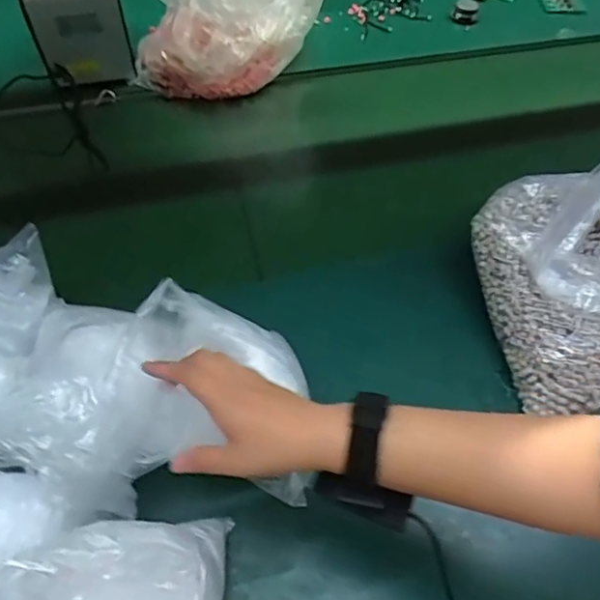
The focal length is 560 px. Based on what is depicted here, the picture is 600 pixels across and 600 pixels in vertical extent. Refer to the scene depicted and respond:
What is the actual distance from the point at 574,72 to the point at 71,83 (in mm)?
885

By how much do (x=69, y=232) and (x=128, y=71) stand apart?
10.75 inches

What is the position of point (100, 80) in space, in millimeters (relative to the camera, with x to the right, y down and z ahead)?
(-301, -332, 841)

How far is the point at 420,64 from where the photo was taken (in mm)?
933

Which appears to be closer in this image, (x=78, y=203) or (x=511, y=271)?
(x=511, y=271)

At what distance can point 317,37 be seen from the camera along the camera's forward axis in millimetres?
969

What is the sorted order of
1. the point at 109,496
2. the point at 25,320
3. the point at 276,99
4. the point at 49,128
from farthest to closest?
the point at 276,99 > the point at 49,128 > the point at 25,320 > the point at 109,496

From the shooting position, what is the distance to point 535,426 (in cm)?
36.4

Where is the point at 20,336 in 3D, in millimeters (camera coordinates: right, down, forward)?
(-261, 33, 539)

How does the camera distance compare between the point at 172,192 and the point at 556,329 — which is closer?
the point at 556,329

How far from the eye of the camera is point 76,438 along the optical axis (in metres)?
0.42

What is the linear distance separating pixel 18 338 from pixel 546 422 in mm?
462

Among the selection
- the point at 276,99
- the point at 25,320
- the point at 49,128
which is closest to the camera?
the point at 25,320

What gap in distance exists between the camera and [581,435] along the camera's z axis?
0.35 meters

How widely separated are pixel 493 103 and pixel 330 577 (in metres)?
0.88

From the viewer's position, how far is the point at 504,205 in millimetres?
600

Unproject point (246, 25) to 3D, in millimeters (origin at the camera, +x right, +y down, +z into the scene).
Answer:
(-76, -397, 790)

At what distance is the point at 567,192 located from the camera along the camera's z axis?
59.4 cm

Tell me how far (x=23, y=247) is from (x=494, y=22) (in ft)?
2.90

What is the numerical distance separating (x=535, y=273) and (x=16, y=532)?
50.8cm

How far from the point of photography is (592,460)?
0.34 metres

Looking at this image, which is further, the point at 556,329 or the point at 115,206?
the point at 115,206

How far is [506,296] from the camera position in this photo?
23.14 inches
